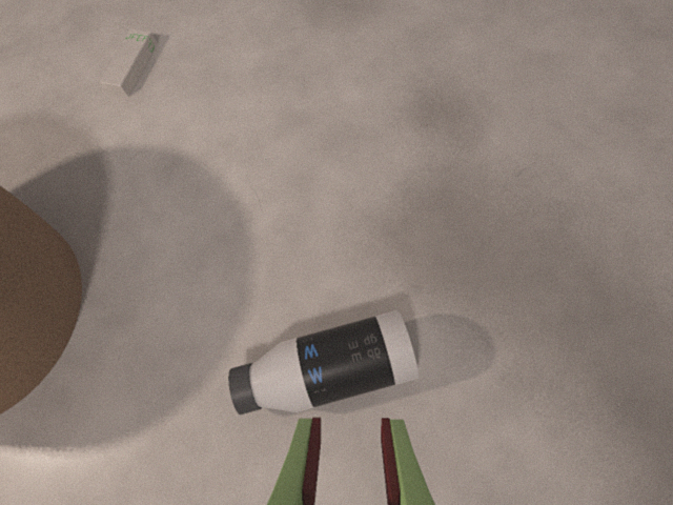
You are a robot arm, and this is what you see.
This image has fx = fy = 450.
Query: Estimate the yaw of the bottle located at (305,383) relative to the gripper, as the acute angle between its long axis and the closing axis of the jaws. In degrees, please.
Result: 15
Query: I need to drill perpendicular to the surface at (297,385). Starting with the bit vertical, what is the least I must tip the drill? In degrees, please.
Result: 26
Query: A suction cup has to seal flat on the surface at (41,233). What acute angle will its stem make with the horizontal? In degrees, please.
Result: 4
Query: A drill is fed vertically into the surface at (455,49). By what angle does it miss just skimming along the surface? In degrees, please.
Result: 90
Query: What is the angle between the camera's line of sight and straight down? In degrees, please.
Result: 23
